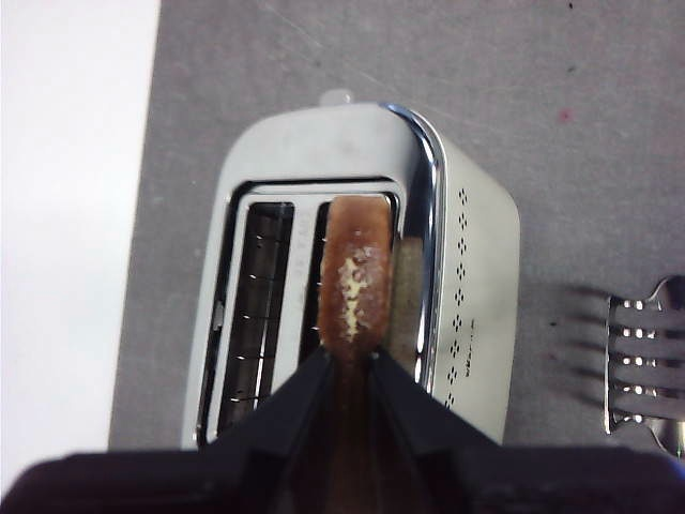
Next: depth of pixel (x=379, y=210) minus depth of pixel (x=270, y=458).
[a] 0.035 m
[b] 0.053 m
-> b
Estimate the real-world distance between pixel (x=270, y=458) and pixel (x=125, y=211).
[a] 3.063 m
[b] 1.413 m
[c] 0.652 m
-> c
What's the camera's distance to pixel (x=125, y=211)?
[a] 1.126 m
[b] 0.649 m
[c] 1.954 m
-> b
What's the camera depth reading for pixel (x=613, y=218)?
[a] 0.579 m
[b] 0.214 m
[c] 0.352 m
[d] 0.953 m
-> c
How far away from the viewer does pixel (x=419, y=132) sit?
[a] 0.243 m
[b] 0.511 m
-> a
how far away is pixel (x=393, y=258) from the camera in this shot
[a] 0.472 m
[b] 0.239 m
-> b
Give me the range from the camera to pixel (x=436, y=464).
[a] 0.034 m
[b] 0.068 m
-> b
